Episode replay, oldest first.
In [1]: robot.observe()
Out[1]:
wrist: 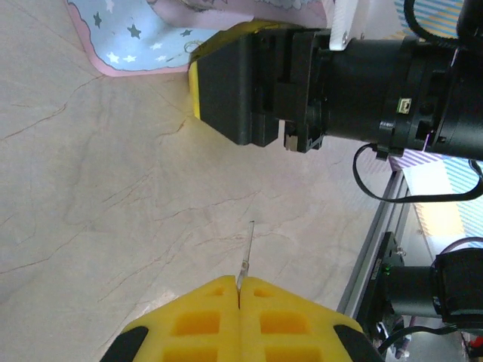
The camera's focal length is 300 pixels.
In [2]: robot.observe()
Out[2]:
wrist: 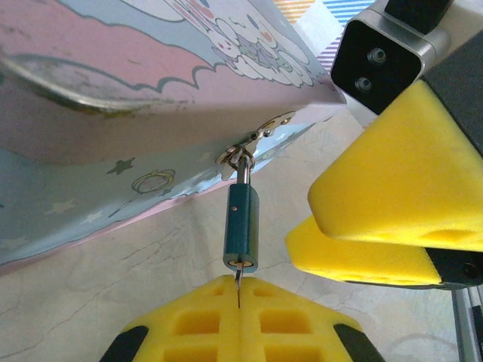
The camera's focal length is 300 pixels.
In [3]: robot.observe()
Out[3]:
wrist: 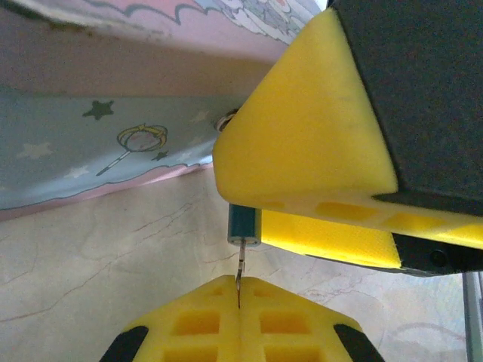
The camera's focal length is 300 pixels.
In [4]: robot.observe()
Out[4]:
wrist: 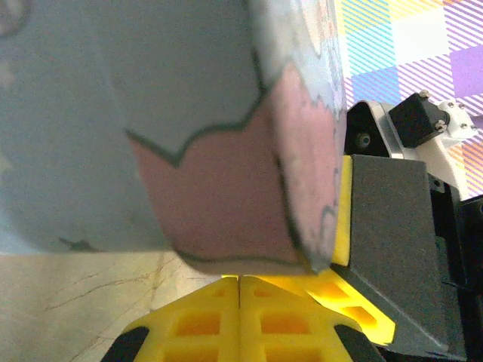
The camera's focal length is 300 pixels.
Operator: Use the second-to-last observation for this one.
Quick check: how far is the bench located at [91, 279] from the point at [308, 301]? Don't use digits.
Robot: Seven centimetres.
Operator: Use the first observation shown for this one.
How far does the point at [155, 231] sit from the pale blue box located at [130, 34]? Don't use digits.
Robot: Ten centimetres.
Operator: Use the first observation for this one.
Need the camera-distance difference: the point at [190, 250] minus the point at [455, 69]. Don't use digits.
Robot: Six centimetres.
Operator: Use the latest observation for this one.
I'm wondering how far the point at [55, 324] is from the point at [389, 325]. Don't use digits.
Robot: Nine centimetres.
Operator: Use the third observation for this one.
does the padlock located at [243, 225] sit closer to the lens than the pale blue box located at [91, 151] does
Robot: No.
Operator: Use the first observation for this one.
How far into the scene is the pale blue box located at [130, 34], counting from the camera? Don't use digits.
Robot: Fourteen centimetres.
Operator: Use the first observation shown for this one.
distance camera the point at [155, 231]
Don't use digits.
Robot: Seventeen centimetres.
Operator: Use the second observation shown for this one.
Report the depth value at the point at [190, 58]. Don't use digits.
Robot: Seven centimetres.
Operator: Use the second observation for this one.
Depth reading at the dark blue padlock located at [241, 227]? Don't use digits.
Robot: Nine centimetres.
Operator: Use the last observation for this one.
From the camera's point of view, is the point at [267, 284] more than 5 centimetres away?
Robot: Yes.
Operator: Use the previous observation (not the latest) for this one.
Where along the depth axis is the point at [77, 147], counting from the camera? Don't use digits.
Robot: Seven centimetres.
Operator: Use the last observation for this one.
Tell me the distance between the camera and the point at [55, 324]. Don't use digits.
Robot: Eight centimetres.
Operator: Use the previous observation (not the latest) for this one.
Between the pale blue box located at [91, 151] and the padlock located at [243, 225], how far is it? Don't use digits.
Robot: Five centimetres.
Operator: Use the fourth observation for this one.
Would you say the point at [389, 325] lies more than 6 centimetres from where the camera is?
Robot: Yes.
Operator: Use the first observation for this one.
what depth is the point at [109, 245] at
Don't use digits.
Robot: Fifteen centimetres.
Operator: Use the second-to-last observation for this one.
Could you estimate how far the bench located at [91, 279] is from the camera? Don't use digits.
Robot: Nine centimetres.
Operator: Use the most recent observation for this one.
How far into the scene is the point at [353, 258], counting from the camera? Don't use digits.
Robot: Seven centimetres.
